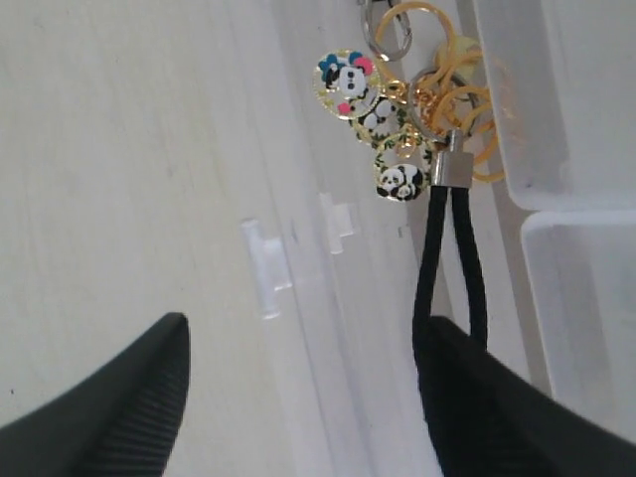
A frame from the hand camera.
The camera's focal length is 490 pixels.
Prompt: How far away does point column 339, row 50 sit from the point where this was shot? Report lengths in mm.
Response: Around 257 millimetres.

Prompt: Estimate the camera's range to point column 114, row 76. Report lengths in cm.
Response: Looks like 22.9 centimetres.

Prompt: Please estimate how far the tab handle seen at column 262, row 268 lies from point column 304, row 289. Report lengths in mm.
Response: The distance is about 24 millimetres.

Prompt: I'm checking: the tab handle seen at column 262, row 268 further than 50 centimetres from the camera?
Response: no

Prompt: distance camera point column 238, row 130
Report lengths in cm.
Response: About 24.5 centimetres from the camera.

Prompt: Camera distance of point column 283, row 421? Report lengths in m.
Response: About 0.247 metres from the camera.

